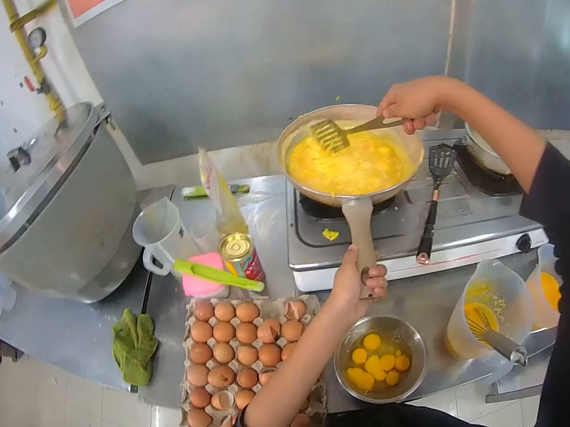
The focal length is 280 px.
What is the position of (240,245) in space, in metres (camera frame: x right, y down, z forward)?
(-0.089, 0.062, 0.549)

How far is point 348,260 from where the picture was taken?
1.207 feet

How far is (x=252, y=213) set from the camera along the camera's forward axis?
0.80 metres

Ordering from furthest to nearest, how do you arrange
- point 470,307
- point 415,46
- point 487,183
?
point 415,46, point 487,183, point 470,307

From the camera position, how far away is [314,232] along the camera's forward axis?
0.57 metres

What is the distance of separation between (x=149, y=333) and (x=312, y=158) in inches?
22.25

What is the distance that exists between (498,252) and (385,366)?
0.39 metres

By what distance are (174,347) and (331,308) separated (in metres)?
0.44

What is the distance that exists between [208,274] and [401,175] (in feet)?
1.53

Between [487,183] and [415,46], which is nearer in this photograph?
[487,183]

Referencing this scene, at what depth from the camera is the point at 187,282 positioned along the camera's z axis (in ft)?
1.94

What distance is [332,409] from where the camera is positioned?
0.48 metres

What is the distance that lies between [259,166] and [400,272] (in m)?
0.63

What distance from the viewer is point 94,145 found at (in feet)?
1.60

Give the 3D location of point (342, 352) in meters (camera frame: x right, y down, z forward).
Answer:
(0.105, 0.258, 0.469)

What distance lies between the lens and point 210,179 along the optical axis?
0.60 meters

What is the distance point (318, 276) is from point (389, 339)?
0.20m

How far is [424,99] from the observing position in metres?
0.26

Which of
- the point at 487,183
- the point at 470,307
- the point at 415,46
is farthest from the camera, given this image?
the point at 415,46

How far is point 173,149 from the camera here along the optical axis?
1000 mm

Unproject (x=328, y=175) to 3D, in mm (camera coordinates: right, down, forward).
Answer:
(90, -80, 583)

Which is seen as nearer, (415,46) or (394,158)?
(394,158)
